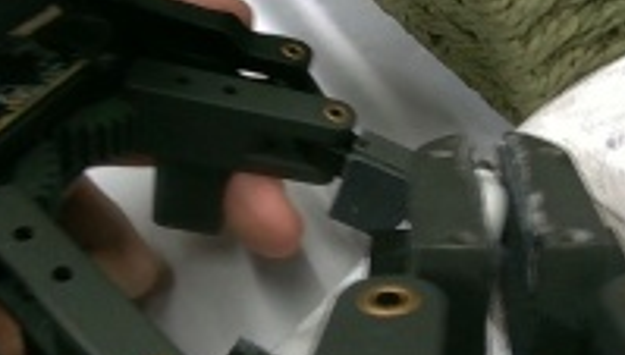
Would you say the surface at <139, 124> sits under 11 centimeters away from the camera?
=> Nope.
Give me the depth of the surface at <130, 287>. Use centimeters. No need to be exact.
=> 19 centimeters.
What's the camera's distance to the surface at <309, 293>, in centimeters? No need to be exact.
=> 19 centimeters.
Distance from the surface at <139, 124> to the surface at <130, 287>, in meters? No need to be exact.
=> 0.06 meters.
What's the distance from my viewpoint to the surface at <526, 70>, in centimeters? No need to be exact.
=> 15 centimeters.
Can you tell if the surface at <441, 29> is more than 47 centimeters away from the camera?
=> Nope.
